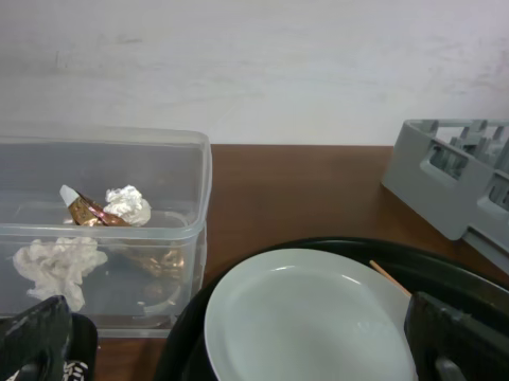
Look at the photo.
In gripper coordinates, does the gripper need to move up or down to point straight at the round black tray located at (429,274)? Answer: Down
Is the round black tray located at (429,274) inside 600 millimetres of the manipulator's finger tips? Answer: Yes
